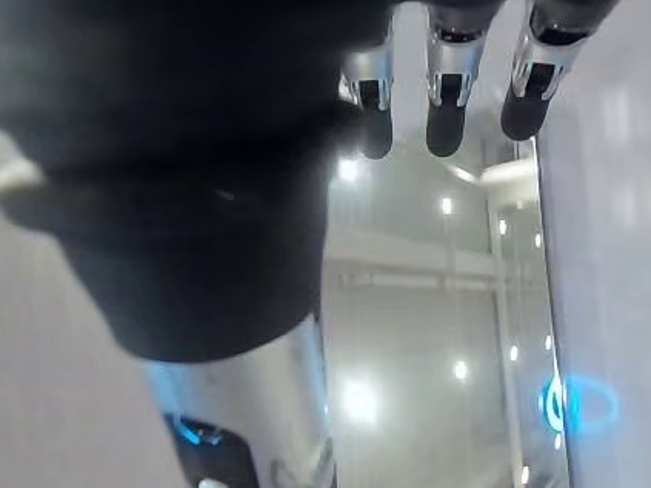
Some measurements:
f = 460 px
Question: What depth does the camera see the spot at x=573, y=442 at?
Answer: 16 inches.

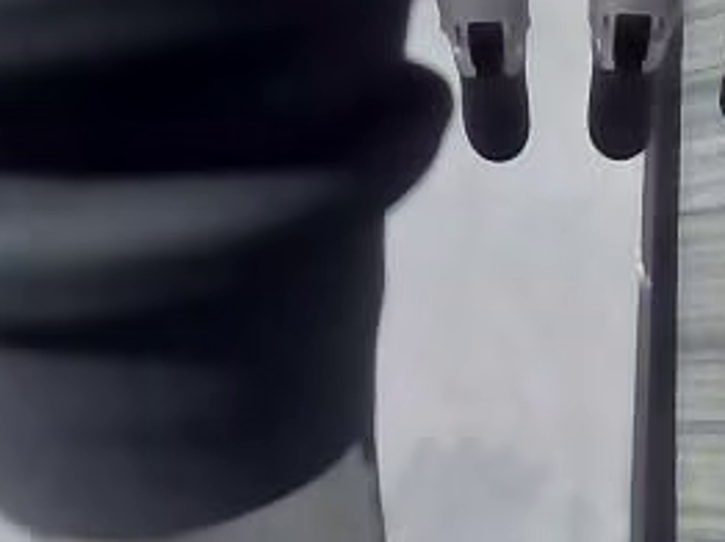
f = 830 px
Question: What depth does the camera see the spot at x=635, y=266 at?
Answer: 28 inches.

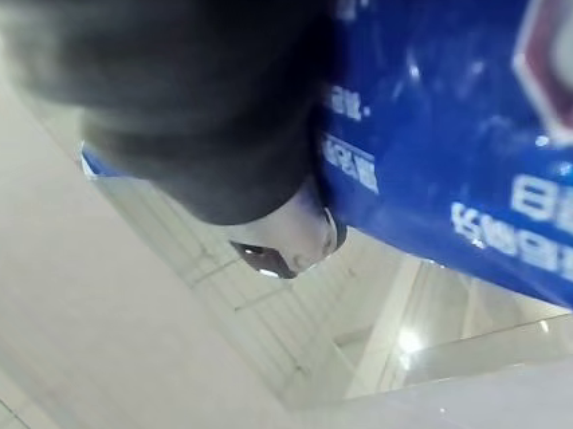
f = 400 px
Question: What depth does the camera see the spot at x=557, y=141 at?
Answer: 2 inches.

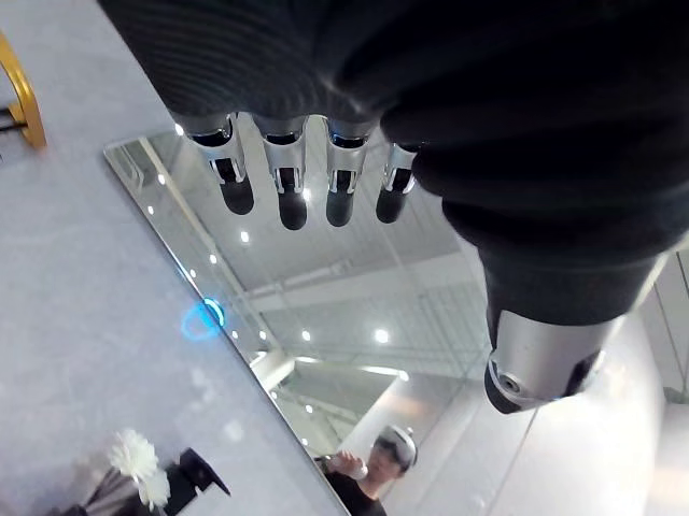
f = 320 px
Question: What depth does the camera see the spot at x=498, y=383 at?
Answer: 5 inches.

